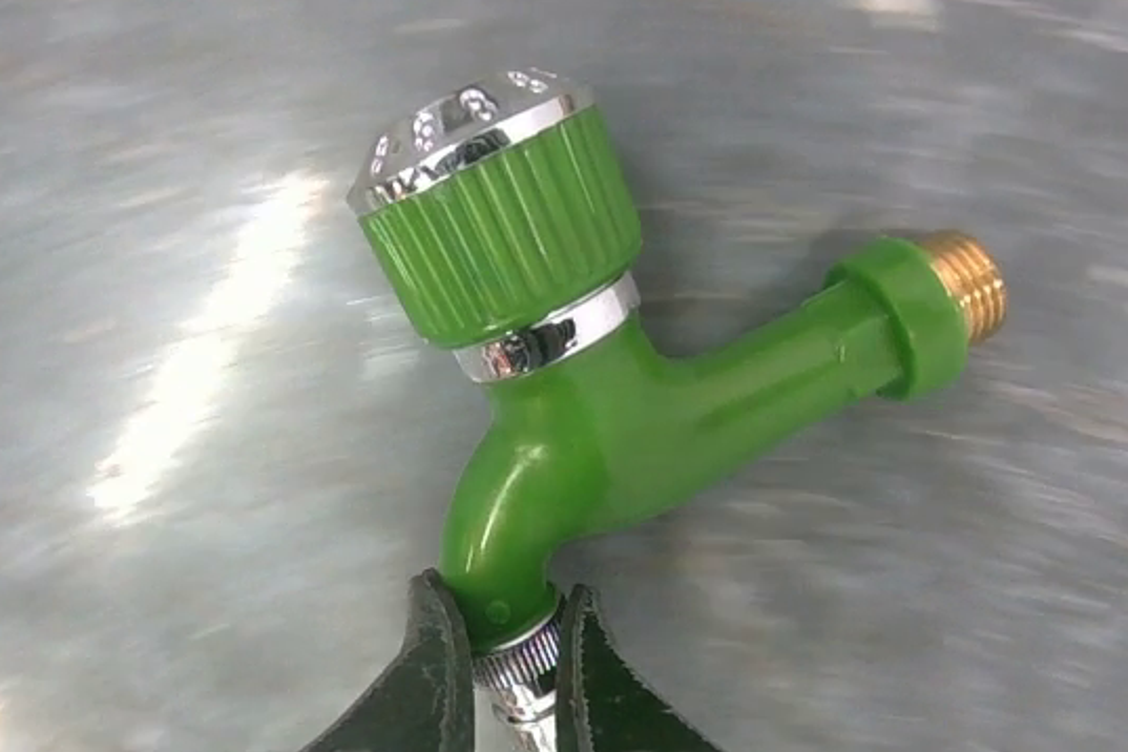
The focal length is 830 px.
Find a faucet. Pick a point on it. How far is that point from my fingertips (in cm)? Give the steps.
Where the fingertips would meet: pixel (525, 606), depth ≈ 14.9 cm
Faucet: pixel (490, 200), depth ≈ 10.9 cm
Forward = object depth - fingertip depth = 10.9 - 14.9 = -4.0 cm
Right of the fingertips ≈ -0.4 cm
Down from the fingertips ≈ -5.9 cm
Straight-line distance = √(forward² + right² + down²) = √((-4.0)² + (-0.4)² + (-5.9)²) = 7.1 cm
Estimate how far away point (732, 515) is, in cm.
15.9
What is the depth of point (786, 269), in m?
0.149
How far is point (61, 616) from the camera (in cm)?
16.3
